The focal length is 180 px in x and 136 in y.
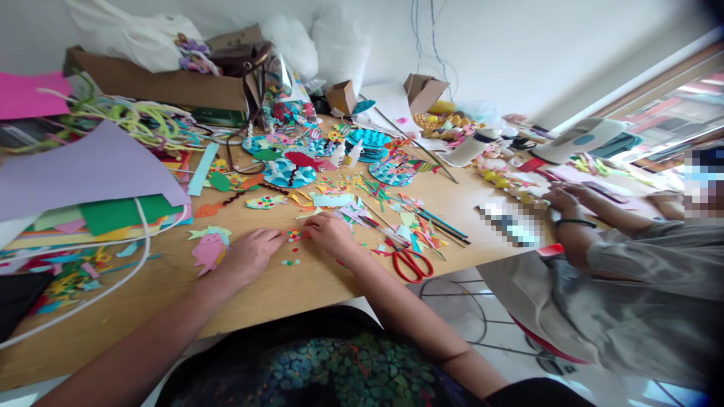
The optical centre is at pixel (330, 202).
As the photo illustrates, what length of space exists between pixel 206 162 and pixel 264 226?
26.1 cm

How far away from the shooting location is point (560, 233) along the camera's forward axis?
1.672 feet

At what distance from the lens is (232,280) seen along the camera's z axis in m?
0.228

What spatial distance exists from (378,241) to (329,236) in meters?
0.142

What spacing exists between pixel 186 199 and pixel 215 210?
59mm

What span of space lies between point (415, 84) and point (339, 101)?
0.447 metres

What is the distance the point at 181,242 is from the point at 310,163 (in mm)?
298

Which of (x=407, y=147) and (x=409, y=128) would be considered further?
(x=409, y=128)

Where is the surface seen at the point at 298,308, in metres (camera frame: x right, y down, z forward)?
(-0.046, 0.202, 0.254)

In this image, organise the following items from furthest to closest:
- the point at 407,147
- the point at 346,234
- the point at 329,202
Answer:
the point at 407,147, the point at 329,202, the point at 346,234

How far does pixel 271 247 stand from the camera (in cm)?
27.0

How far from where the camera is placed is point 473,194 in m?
0.584

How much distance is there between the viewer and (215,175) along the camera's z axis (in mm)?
398

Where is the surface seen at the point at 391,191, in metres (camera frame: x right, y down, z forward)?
(0.171, -0.042, 0.499)

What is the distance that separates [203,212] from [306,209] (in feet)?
0.653

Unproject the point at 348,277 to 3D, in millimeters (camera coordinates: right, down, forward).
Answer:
(31, 168, 301)

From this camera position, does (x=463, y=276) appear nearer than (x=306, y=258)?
No

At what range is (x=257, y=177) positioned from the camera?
0.429 metres

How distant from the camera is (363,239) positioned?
1.206 feet

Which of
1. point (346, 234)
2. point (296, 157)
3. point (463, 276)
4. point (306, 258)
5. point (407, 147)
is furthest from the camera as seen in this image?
point (463, 276)

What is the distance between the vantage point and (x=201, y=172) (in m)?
0.394

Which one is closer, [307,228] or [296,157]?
[307,228]

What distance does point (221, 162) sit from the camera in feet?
1.406
